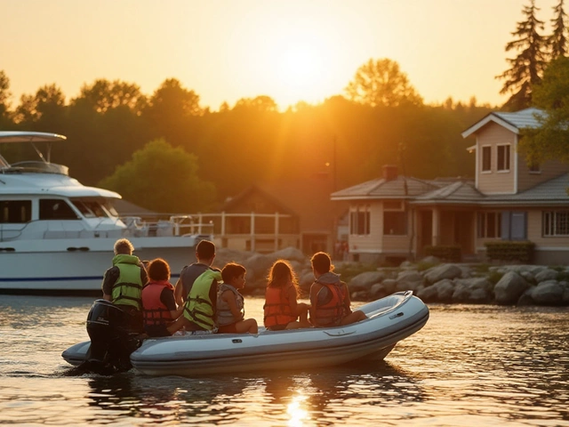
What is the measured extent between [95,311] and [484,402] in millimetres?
5317

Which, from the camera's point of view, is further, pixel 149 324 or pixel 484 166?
pixel 484 166

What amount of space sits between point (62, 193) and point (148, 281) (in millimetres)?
18995

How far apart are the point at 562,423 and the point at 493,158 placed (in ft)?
116

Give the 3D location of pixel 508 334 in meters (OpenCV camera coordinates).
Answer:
(4.70, 2.54, 23.39)

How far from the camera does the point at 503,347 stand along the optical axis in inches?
810

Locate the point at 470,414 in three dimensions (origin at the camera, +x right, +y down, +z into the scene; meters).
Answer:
(2.18, 2.34, 13.05)

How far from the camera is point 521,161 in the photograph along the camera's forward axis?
150ft

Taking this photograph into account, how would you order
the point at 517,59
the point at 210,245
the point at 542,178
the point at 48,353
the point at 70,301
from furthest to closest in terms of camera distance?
the point at 517,59 → the point at 542,178 → the point at 70,301 → the point at 48,353 → the point at 210,245

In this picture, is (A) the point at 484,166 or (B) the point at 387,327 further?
(A) the point at 484,166

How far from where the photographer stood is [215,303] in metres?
15.3

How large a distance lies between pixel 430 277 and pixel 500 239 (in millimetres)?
7830

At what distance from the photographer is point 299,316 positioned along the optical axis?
54.2 ft

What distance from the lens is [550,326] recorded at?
85.6 feet

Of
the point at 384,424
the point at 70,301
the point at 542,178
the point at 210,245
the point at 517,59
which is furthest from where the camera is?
the point at 517,59

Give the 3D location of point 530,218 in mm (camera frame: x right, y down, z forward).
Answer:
(9900, 197, 44969)

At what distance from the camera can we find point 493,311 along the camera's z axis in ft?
104

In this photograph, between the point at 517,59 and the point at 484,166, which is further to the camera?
the point at 517,59

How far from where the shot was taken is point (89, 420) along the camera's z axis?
12.5 metres

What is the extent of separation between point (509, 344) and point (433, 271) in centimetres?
1838

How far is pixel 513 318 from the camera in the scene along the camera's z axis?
94.0ft

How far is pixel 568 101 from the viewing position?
38094mm

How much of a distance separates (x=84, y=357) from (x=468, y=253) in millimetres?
33602
